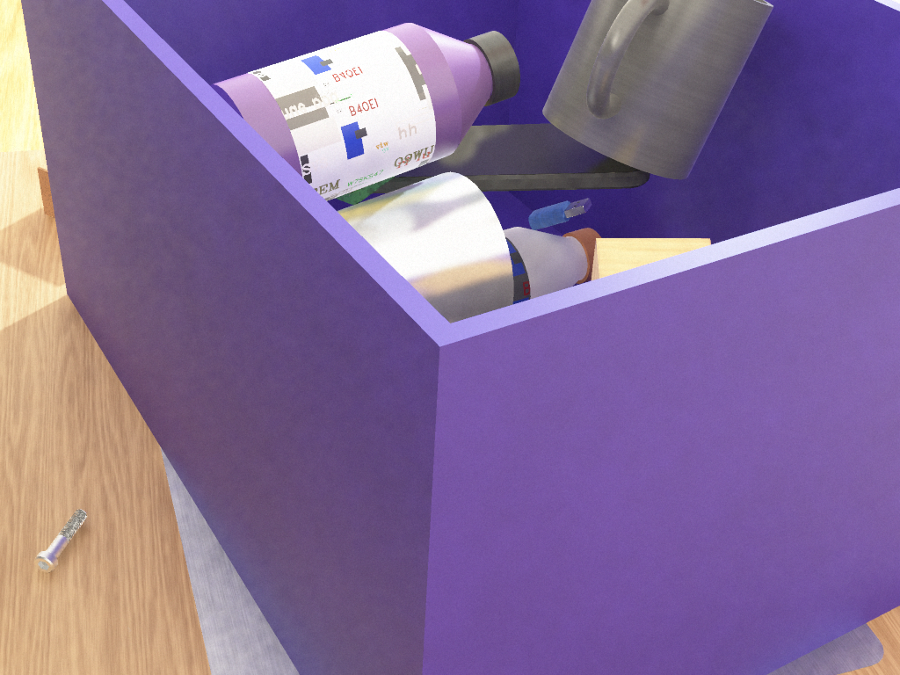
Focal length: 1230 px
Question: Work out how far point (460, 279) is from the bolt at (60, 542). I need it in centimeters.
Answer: about 20.8 cm

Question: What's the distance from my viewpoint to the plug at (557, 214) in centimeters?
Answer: about 67.4 cm

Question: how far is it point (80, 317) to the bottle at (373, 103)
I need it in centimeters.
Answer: about 27.7 cm

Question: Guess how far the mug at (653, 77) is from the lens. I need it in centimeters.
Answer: about 52.2 cm

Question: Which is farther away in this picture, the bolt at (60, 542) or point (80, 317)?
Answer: point (80, 317)

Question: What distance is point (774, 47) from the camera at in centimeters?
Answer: about 57.9 cm

